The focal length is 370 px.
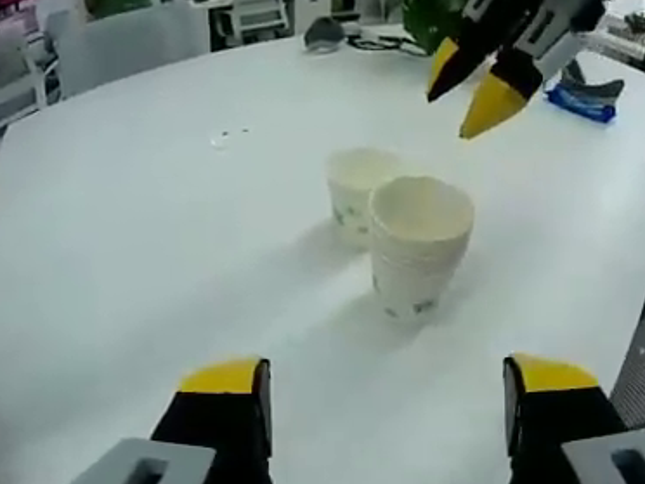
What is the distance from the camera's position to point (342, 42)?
1.054 m

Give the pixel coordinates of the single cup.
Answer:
[361, 191]

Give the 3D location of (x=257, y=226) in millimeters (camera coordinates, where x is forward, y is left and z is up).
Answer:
(410, 73, 16)

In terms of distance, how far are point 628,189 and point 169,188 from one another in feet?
2.287

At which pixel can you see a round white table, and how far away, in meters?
[117,243], 0.396 meters

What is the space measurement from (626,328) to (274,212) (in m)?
0.407

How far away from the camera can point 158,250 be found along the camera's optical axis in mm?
386

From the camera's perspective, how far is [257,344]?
302 millimetres

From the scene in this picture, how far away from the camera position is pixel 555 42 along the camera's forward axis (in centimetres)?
15.9

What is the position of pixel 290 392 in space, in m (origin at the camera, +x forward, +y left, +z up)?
(0.268, 0.028, -0.117)

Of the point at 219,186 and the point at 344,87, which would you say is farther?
the point at 344,87

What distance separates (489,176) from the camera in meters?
0.471

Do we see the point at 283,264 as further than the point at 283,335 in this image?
Yes

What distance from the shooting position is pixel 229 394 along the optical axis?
0.089m

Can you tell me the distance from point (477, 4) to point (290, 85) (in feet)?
1.987

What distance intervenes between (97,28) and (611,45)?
3.875 meters

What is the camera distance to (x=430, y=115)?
2.035 ft

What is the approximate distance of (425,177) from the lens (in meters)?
0.267

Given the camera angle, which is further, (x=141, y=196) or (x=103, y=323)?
(x=141, y=196)
